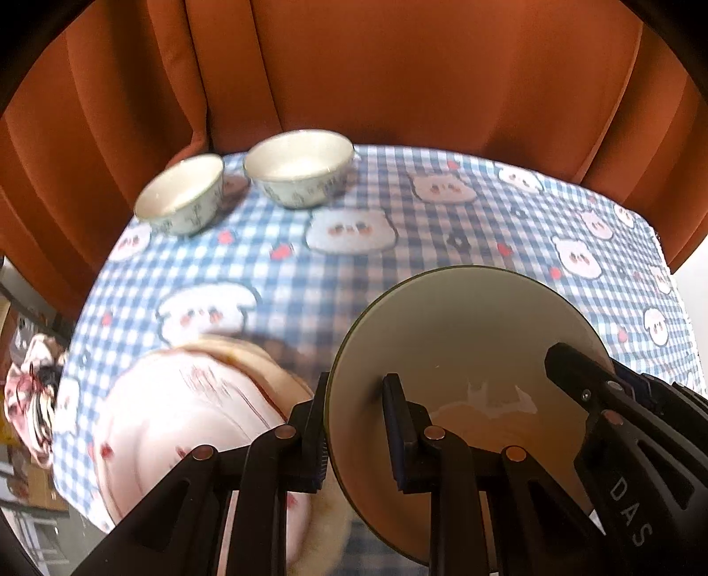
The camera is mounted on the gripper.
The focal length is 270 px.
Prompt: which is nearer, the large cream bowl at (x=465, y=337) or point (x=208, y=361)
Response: The large cream bowl at (x=465, y=337)

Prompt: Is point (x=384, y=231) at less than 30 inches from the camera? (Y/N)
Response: Y

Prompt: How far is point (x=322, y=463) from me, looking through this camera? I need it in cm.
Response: 7.2 centimeters

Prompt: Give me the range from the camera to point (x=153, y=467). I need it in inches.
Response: 5.5 inches

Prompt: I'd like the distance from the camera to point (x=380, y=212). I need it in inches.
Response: 12.5 inches

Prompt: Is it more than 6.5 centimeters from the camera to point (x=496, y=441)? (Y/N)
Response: Y

